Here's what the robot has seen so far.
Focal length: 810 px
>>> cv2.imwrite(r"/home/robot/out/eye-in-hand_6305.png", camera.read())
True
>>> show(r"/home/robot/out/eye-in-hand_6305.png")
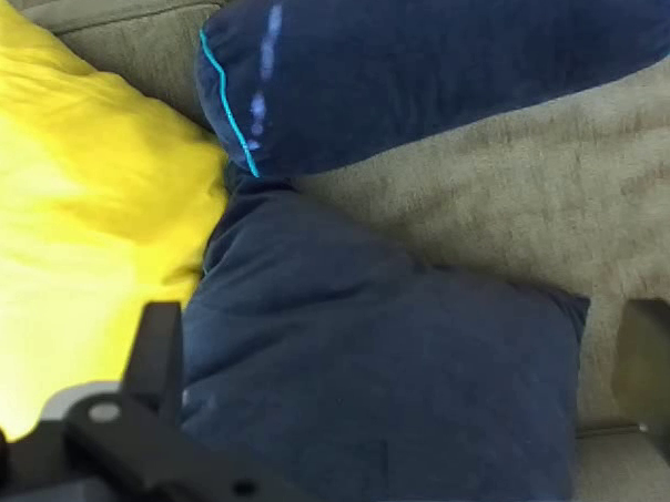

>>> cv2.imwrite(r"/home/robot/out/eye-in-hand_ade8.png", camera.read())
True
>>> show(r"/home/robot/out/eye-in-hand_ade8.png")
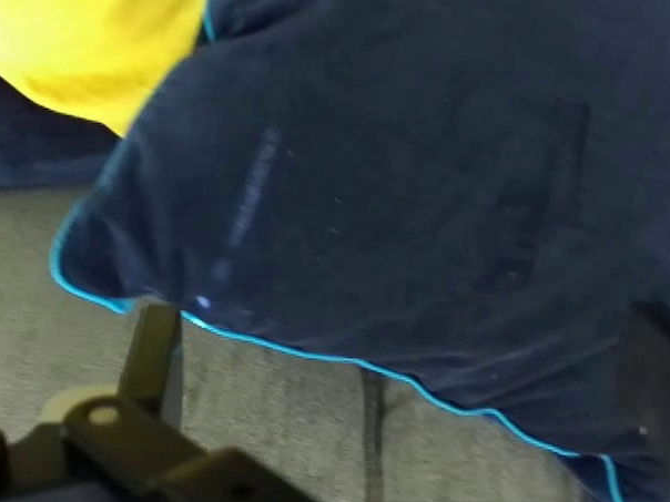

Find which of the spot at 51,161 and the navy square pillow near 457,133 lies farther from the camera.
the spot at 51,161
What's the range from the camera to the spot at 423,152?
approximately 390 millimeters
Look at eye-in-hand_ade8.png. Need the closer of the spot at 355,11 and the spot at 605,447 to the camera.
the spot at 355,11
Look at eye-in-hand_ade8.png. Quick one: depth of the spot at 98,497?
approximately 110 millimeters
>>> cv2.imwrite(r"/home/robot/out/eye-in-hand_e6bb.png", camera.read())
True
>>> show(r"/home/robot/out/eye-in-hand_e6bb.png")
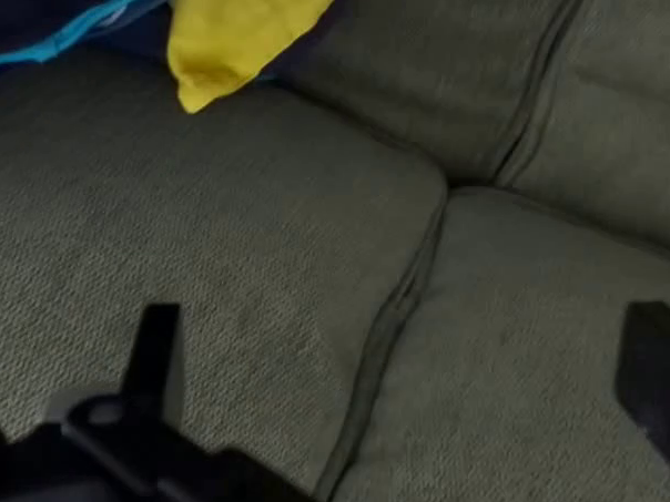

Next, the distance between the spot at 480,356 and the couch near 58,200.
approximately 254 millimeters
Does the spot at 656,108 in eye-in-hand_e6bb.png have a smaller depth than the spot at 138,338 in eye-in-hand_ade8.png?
nope
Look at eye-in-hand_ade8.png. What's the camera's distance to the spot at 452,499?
approximately 553 millimeters
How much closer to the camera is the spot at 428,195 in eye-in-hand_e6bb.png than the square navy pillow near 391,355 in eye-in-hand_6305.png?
145 millimeters
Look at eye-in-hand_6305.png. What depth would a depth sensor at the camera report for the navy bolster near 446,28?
approximately 679 millimeters
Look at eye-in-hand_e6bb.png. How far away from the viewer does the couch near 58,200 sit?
approximately 420 millimeters
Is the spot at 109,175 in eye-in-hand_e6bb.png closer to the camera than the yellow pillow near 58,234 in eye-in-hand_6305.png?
yep
